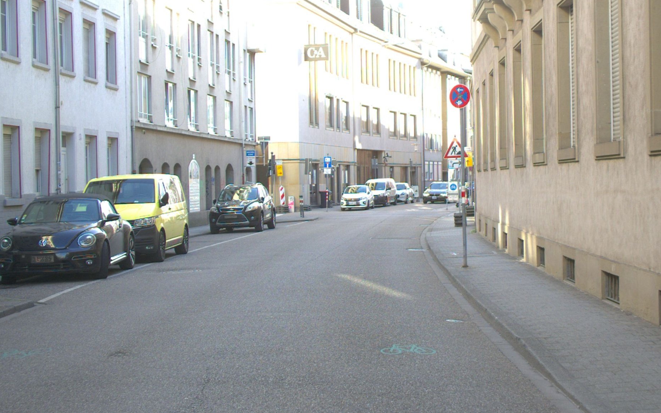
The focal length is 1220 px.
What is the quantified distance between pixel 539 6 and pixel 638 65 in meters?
7.39

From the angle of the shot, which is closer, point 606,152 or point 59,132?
point 606,152

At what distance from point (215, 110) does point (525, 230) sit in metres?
26.8

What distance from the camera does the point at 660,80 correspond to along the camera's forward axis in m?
12.0

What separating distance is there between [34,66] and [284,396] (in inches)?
812

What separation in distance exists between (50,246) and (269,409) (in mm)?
12626

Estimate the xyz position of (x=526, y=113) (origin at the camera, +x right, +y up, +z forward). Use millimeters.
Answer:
(3682, 1741, 23020)

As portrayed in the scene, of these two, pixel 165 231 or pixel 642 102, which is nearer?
pixel 642 102

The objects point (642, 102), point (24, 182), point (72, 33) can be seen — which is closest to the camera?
point (642, 102)

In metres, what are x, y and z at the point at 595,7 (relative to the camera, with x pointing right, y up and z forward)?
(3.33, 2.49, 15.35)

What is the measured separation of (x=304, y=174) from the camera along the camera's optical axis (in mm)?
70977

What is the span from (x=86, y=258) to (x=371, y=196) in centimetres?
5241

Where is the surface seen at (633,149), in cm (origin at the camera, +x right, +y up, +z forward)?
(326, 60, 1317)

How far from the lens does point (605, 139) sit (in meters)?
14.9

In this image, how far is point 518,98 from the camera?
2418 centimetres

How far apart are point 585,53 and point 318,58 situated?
56.7m

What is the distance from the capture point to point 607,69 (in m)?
14.6

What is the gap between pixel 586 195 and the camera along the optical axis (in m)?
16.3

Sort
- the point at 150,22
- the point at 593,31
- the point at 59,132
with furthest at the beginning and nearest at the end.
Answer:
the point at 150,22, the point at 59,132, the point at 593,31

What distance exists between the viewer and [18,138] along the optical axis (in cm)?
2735

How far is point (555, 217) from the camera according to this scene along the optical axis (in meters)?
19.2

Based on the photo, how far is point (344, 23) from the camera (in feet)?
262

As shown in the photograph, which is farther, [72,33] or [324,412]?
[72,33]
